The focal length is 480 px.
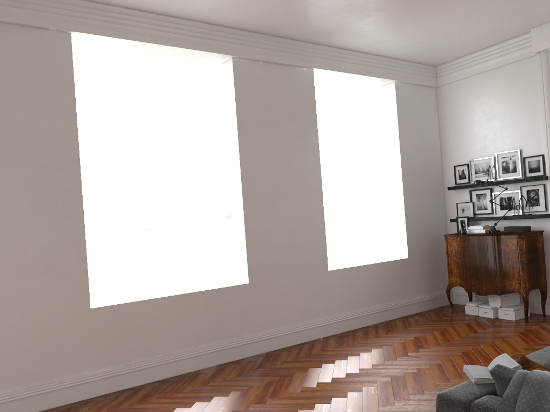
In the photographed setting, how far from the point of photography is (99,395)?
187 inches

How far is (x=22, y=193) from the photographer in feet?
14.7

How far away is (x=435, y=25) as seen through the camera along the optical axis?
619 cm

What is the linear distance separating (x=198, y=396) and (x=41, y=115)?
122 inches

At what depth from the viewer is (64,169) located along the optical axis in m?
4.69

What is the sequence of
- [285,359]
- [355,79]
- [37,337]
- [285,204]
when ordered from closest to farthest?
[37,337] < [285,359] < [285,204] < [355,79]

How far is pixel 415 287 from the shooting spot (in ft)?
24.6

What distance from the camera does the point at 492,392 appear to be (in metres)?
2.50

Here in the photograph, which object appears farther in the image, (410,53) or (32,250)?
(410,53)

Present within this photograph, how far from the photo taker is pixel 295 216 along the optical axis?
20.5 feet

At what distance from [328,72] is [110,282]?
1505cm

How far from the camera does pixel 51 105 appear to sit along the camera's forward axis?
4.65m

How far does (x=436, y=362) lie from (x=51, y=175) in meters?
4.34

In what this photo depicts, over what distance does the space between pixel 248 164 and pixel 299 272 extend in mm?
1560

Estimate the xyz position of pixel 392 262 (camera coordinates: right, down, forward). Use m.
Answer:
(1.78, 0.70, 7.23)

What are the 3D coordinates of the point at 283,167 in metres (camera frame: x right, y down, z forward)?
(0.12, -0.64, 6.18)

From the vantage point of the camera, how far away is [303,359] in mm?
5487

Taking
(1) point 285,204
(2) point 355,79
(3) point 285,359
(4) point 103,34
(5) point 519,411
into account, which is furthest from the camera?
(2) point 355,79

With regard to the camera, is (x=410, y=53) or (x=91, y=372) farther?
(x=410, y=53)

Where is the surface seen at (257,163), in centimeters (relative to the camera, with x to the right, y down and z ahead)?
(-22, -66, 596)

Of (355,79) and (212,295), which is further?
(355,79)

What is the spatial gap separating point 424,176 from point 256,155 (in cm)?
322

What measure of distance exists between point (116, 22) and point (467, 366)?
15.1ft
